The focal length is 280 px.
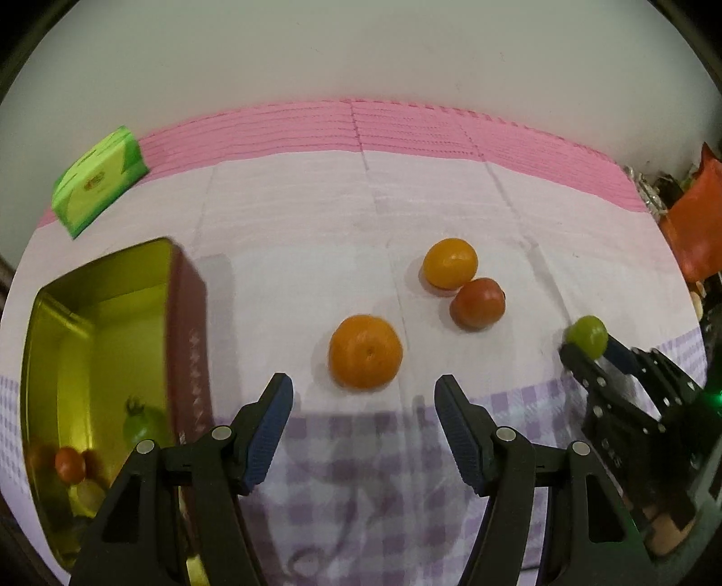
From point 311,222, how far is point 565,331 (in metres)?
0.224

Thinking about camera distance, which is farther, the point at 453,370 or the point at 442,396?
the point at 453,370

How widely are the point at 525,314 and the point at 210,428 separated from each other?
0.741 ft

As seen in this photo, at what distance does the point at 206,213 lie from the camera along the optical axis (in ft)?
0.679

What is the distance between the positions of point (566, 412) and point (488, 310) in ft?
0.346

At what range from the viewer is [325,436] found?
14.0 centimetres

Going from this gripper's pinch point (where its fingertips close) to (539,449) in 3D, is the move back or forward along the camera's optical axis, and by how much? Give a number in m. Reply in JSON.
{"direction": "back", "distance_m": 0.065}

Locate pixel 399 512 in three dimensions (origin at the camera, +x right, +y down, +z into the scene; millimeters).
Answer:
(21, 116, 123)

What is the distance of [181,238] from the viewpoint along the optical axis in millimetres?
194

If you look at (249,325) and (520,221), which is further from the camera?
(520,221)

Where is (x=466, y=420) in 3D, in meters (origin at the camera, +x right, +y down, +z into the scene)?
(0.035, 0.038, 0.082)

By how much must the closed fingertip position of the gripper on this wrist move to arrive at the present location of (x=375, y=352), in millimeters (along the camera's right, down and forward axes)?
(7, -11, 4)

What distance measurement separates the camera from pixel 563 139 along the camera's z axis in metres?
0.356

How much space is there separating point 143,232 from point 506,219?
1.129 feet

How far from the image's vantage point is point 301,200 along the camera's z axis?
0.218m

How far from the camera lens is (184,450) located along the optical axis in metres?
0.066

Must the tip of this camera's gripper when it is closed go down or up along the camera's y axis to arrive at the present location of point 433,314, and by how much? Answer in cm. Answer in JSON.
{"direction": "up", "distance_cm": 2.8}

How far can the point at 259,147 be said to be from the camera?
9.99 inches

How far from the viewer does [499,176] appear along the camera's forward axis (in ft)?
0.858

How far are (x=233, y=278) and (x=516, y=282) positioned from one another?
21.5 centimetres

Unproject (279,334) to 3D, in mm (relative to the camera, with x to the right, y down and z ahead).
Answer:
(-51, 18, 166)

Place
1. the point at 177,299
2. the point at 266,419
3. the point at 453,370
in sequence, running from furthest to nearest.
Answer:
the point at 453,370, the point at 177,299, the point at 266,419

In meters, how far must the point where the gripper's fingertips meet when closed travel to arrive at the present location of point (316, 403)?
0.038

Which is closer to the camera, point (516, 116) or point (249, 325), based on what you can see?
point (249, 325)

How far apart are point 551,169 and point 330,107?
0.325 metres

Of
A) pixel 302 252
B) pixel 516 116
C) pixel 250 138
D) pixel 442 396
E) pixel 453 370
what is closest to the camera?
pixel 442 396

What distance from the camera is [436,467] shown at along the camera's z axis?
136 mm
